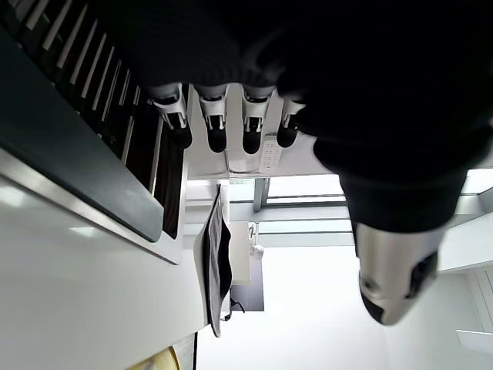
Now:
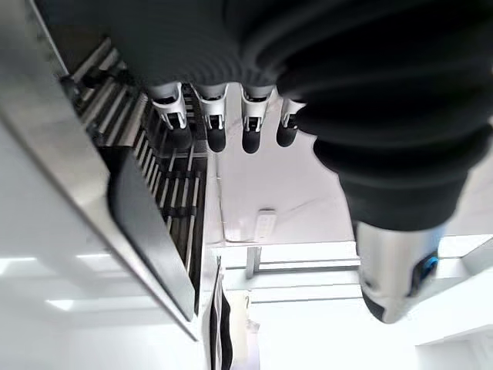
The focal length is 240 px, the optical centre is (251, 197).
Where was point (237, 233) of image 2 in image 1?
[242, 164]
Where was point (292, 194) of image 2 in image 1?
hidden
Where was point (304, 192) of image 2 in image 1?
hidden
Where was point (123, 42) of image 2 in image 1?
on the gripper
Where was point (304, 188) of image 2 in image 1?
hidden
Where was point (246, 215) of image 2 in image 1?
hidden
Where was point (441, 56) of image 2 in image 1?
on the gripper
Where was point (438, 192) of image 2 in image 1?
on the gripper
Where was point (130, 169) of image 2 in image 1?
moved
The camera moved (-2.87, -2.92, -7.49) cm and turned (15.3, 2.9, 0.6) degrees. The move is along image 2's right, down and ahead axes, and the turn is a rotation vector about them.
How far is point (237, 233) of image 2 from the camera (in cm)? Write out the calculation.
In image 1: (242, 164)
Lens distortion: small
Corrected for the turn = (242, 164) rotated by (-15.3, -2.9, -0.6) degrees = (230, 229)
Shift in x = 230 - 237 = -7 px, too small to triangulate
Estimated depth ≈ 107.0 cm
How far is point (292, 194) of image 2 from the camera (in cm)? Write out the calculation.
In image 1: hidden, so can't triangulate
Estimated depth ≈ 90.0 cm
